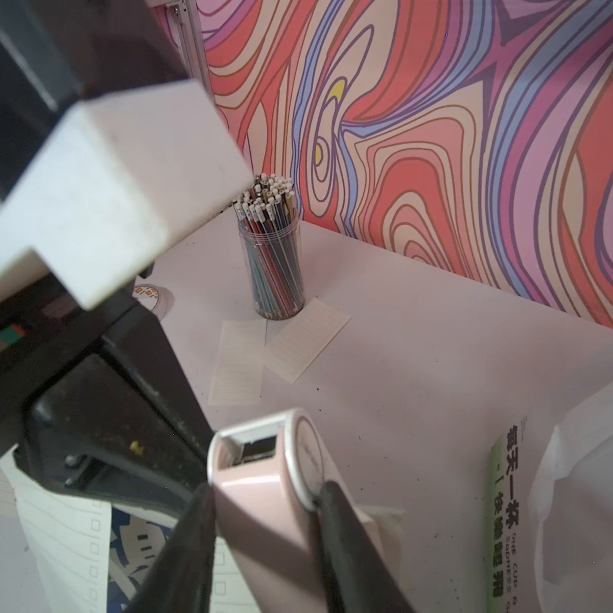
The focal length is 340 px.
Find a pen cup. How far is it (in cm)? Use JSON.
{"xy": [273, 264], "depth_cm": 47.2}
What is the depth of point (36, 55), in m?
0.05
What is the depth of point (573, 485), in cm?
20.3
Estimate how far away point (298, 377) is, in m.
0.47
